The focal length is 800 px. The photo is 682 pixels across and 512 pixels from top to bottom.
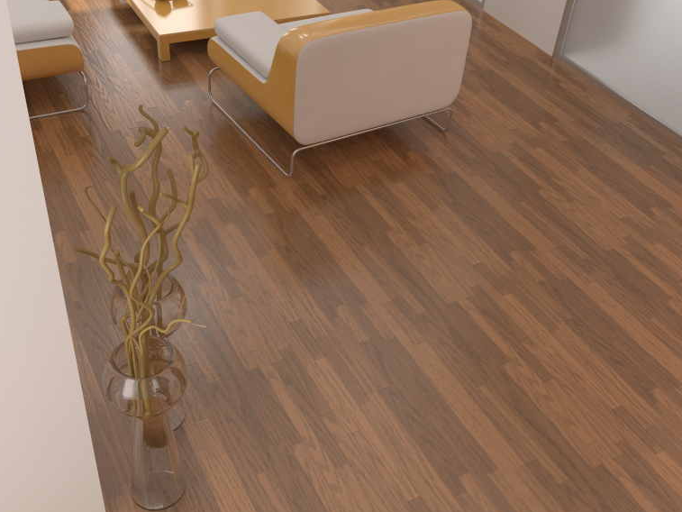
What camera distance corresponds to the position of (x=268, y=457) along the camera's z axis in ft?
7.83

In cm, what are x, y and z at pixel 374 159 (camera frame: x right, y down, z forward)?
(15, -45, 369)

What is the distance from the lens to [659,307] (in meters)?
3.03

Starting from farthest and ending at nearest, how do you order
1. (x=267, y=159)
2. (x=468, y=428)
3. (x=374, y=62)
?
(x=267, y=159) → (x=374, y=62) → (x=468, y=428)

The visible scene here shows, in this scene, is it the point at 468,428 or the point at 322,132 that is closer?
the point at 468,428

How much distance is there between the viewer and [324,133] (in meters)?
3.42

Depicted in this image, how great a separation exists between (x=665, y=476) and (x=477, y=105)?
229cm

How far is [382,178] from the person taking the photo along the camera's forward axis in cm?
357

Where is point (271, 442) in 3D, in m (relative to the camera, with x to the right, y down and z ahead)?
(-0.21, 0.56, 2.43)

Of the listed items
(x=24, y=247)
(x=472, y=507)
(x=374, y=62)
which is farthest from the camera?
(x=374, y=62)

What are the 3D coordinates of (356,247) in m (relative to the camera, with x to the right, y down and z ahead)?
(0.06, -0.03, 3.18)

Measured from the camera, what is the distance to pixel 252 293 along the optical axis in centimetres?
293

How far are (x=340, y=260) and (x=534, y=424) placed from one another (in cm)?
98

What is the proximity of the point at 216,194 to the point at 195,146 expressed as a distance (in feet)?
4.91

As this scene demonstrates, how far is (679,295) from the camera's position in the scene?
310 centimetres

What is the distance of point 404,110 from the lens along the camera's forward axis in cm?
361

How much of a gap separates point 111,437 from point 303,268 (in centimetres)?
98

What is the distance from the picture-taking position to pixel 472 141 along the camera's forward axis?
12.7 feet

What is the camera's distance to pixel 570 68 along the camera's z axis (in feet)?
15.1

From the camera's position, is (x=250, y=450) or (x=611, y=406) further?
(x=611, y=406)

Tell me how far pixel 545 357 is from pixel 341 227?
3.23 ft

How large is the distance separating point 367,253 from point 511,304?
59cm

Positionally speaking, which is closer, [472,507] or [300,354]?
[472,507]
